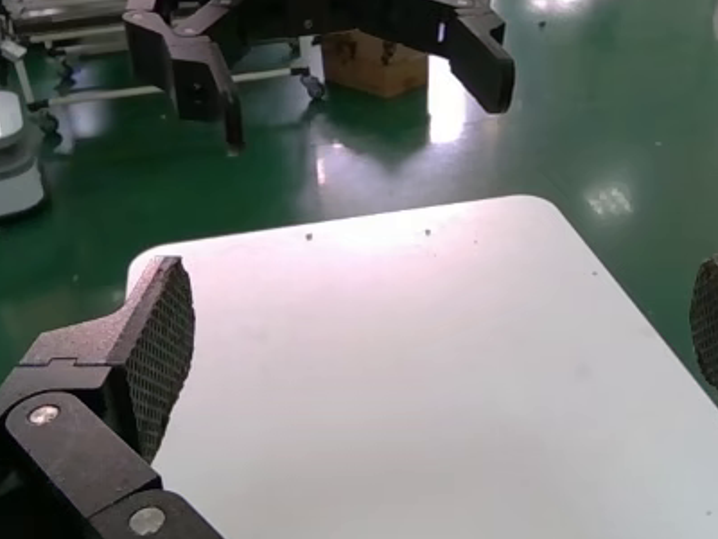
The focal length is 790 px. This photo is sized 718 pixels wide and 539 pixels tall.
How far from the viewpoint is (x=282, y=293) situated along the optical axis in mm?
818

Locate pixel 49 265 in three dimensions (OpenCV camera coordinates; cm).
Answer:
(-82.9, -1.4, 212.8)

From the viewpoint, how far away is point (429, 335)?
74.7 cm

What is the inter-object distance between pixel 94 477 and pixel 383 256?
0.765m

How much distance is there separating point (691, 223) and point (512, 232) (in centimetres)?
131.8

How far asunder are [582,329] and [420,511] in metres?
0.248

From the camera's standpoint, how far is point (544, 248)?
0.841m

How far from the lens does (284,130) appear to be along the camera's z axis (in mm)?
2640

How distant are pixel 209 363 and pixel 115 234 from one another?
5.187ft

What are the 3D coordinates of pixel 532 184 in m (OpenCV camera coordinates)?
(0.492, -0.243, 2.201)

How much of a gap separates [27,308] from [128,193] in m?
0.548

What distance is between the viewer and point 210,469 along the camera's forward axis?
0.648 metres

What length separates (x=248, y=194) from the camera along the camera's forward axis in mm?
2331

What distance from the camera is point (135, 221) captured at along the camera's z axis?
2.259 meters

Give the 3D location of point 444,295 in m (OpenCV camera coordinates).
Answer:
(0.086, 0.026, 0.791)

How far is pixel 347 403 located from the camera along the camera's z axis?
0.693m

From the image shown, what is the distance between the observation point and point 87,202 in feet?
7.763
